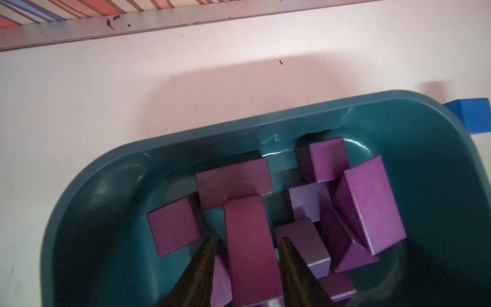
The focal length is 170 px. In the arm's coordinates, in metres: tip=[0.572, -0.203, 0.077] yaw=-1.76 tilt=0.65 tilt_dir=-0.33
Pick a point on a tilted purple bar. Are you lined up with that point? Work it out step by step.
Tilted purple bar: at (247, 212)
Spot straight below the gripper: (243, 238)
Gap right in the image ≈ 0.003 m
Gap up in the image ≈ 0.015 m
Image right, in the arm's axes = (cos(yaw), sin(yaw)) = (cos(-1.76), sin(-1.76)) = (-0.188, -0.982)
Image up, in the arm's axes = (-sin(yaw), cos(yaw)) = (0.982, -0.188)
Move = gap right * image right + gap up * image up = 0.003 * (-0.188, -0.982) + 0.015 * (0.982, -0.188) = (0.014, -0.006) m
New position = tip + move = (0.572, -0.203) + (0.014, -0.006) = (0.586, -0.209) m
Distance to move = sqrt(0.014^2 + (-0.006)^2) = 0.015 m
Lined up (within 0.02 m)? 0.015 < 0.02, so yes
